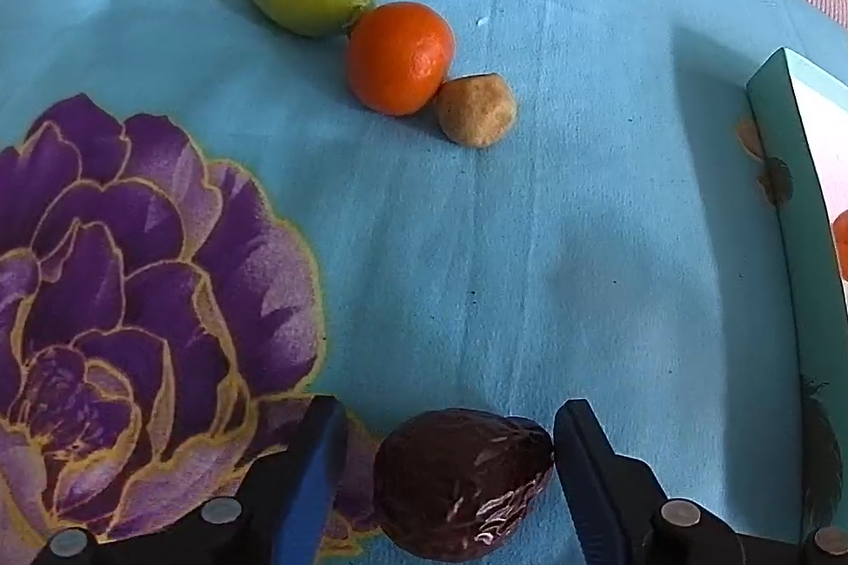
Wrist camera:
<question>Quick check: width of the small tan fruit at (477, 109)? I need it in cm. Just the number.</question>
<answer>2.4</answer>
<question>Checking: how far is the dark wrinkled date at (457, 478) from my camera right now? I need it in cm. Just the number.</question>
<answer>9.9</answer>
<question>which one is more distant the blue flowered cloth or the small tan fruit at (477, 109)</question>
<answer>small tan fruit</answer>
